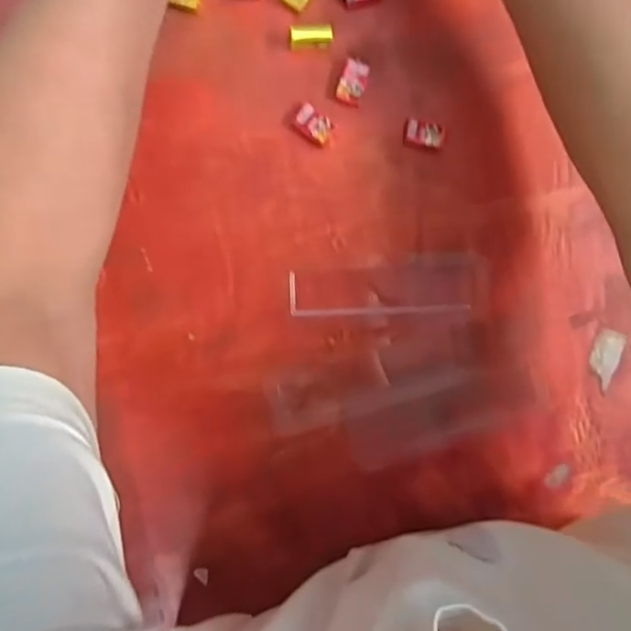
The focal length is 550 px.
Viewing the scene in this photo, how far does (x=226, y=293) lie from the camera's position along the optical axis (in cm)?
36.0

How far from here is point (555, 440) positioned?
0.38 metres

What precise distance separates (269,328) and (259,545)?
149 mm

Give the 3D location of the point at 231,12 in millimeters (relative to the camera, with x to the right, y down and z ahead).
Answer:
(-50, -186, 332)

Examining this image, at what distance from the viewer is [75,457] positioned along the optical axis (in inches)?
8.24

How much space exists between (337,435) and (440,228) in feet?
0.51

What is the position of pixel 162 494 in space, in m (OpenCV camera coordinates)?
(-0.095, 0.113, 0.375)

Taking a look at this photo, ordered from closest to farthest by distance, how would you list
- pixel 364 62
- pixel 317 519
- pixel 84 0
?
pixel 84 0 < pixel 364 62 < pixel 317 519

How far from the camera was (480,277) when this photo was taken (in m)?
0.36

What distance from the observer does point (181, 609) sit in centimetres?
38.6

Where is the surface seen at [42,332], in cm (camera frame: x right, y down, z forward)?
(-10.4, 0.6, 23.0)

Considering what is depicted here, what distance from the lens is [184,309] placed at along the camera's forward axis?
0.36 m

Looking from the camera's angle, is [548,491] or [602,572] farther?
[548,491]

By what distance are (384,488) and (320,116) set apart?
0.827 ft

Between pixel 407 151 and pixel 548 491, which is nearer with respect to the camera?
pixel 407 151

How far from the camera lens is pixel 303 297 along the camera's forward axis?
362mm

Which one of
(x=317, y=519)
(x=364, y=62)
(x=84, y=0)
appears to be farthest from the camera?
(x=317, y=519)

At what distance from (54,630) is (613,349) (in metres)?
0.35

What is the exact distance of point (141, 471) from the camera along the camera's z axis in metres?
0.37

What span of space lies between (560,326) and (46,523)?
12.40 inches

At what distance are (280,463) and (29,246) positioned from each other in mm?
215

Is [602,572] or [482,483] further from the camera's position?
[482,483]

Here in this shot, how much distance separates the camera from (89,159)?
0.776 feet
